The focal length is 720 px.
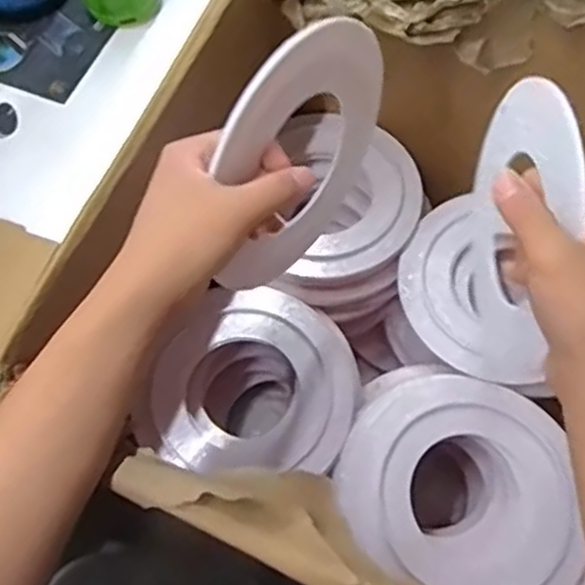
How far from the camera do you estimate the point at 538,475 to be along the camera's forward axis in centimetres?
60.6

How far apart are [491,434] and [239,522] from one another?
0.30 meters

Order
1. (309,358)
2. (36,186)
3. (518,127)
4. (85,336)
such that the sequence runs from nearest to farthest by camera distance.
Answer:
(85,336)
(518,127)
(36,186)
(309,358)

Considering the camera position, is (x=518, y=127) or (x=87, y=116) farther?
(x=87, y=116)

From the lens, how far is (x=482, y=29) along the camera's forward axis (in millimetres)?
617

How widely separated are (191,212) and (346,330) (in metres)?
0.38

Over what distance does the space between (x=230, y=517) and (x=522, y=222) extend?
219 millimetres

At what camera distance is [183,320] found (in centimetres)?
65.1

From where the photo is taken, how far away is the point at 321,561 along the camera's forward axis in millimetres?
388

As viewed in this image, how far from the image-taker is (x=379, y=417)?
2.097ft

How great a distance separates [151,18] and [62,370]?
35.2cm

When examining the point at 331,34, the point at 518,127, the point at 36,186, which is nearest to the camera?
the point at 331,34

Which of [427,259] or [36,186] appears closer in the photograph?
[36,186]

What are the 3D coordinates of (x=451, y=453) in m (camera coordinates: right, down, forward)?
(0.168, 0.170, 0.781)

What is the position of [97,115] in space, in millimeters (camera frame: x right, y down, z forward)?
(-161, -145, 586)

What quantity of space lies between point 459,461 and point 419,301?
0.20 m

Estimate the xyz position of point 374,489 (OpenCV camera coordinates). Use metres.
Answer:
(0.068, 0.164, 0.614)

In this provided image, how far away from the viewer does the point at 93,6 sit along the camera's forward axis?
0.58m

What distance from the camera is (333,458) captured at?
62.9 cm

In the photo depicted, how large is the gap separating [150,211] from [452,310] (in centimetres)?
36.5

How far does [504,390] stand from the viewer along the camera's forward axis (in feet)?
2.09

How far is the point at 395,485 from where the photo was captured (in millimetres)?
616

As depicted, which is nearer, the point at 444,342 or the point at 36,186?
the point at 36,186
